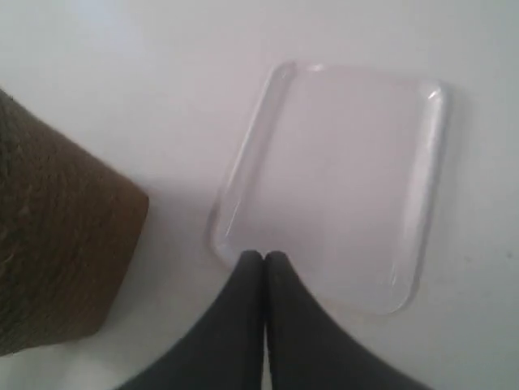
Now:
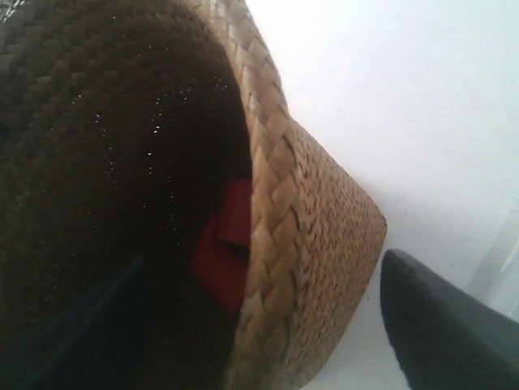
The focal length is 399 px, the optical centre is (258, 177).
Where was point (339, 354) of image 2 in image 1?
[122, 304]
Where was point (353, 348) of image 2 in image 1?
[131, 296]
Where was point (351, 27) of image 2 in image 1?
[109, 73]
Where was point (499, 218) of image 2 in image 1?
[213, 181]
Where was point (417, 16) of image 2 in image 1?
[152, 63]
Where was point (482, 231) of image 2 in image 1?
[205, 191]
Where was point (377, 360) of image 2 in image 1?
[149, 297]
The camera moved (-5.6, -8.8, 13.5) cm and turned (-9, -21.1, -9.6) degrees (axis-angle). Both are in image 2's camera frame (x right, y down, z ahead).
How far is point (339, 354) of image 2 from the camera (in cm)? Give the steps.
In image 1: (122, 304)
Lens distortion: small
With the camera's turn undone = (122, 304) rotated by (9, 21.1, 9.6) degrees = (263, 222)
Disparity in y = 222 - 354 = -132 px
Pixels from centre = 222 - 177 = 45 px
Depth = (focal length * move down - pixels from centre * move ahead) / disparity = (399 * (-8.8) - 45 * 13.5) / (-132) = (-3511.2 - 607.5) / (-132) = -4118.7 / (-132) = 31.2 cm
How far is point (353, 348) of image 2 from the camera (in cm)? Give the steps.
In image 1: (131, 296)
Lens distortion: small
With the camera's turn undone = (131, 296) rotated by (9, 21.1, 9.6) degrees = (272, 217)
Disparity in y = 217 - 348 = -131 px
Pixels from centre = 217 - 177 = 40 px
Depth = (focal length * move down - pixels from centre * move ahead) / disparity = (399 * (-8.8) - 40 * 13.5) / (-131) = (-3511.2 - 540) / (-131) = -4051.2 / (-131) = 30.9 cm
